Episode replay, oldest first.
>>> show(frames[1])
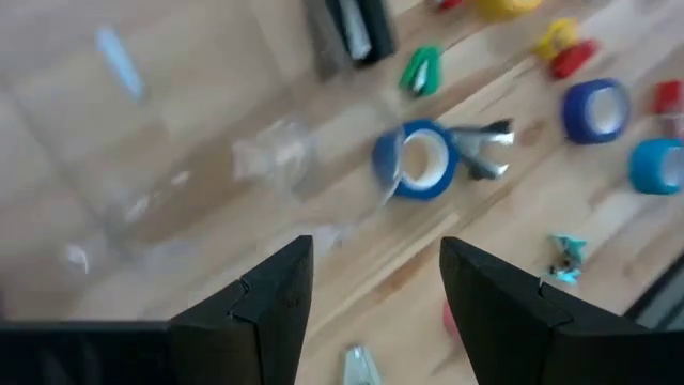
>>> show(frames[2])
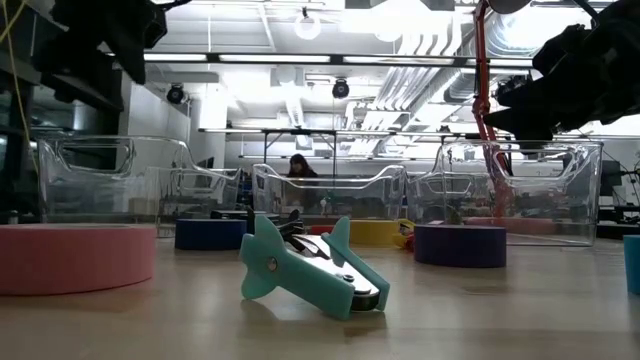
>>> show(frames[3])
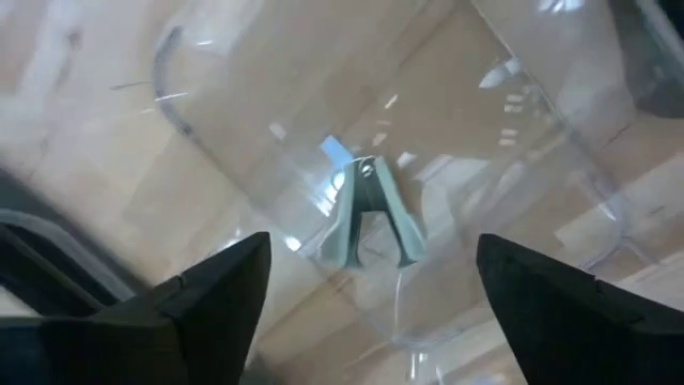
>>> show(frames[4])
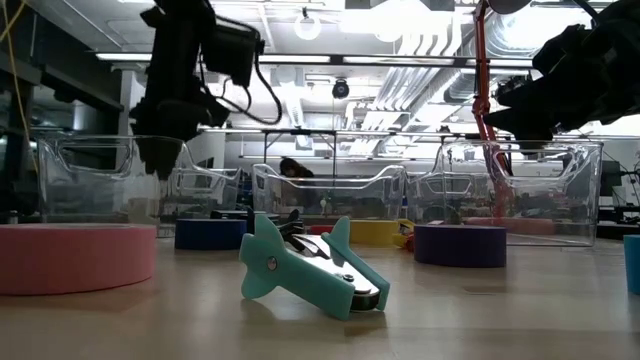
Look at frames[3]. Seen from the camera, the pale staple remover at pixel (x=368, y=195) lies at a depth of 7.1 inches.
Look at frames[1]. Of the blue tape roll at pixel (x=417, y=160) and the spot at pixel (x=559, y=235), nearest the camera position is the blue tape roll at pixel (x=417, y=160).
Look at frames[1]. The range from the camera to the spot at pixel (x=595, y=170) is 14.6 inches.
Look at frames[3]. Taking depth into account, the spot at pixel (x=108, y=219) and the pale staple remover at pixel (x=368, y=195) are 7.1 inches apart.
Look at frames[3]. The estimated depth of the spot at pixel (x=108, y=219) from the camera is 9.2 inches.
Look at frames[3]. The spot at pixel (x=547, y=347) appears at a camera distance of 3.0 inches.
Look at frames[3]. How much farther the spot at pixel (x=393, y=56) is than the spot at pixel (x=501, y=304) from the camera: 2.6 inches.
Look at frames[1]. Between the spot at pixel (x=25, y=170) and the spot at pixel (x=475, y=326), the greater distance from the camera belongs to the spot at pixel (x=25, y=170).
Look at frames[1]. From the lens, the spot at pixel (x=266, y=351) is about 2.5 inches away.
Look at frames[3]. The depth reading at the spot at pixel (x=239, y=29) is 6.7 inches.
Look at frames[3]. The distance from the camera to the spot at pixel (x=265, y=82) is 7.0 inches.
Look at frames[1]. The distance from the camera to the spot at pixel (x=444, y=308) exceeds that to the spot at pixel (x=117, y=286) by 3.7 inches.
